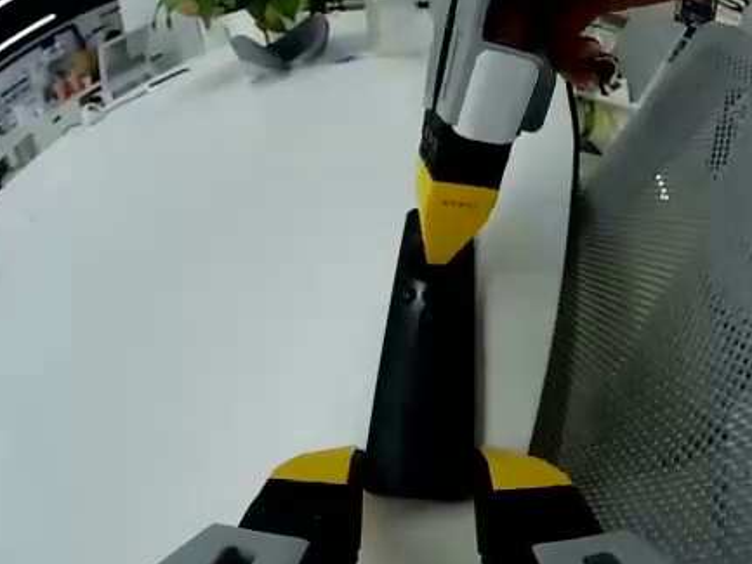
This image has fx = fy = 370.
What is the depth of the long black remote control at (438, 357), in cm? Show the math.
True size ~ 3.7 cm
Edge pixels: (383, 352), (475, 361)
Size in pixels = sqrt((475 - 383)**2 + (361 - 352)**2) = 92 px
Distance = focal length * true size / size in pixels = 370 * 3.7 / 92 = 14.9 cm
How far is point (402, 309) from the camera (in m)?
0.157
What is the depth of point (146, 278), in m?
0.193
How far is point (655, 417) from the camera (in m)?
0.110
